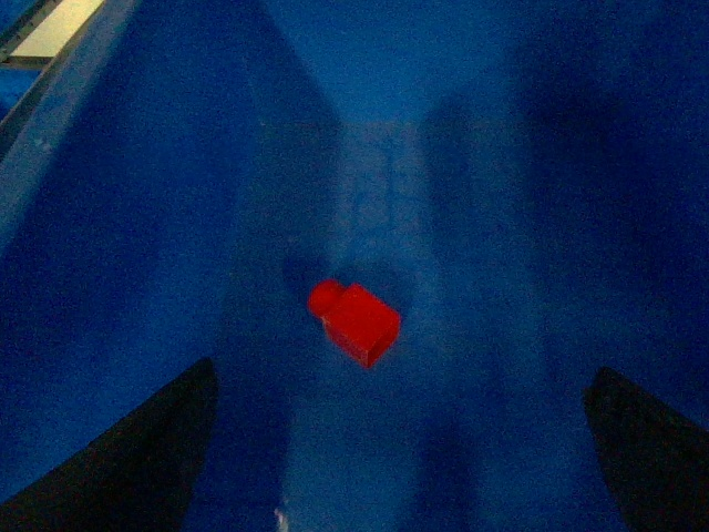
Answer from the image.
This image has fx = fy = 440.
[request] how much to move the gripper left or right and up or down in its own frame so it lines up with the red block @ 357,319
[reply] 0.015 m to the left / 0.086 m down
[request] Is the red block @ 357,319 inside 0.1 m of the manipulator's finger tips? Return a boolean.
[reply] False
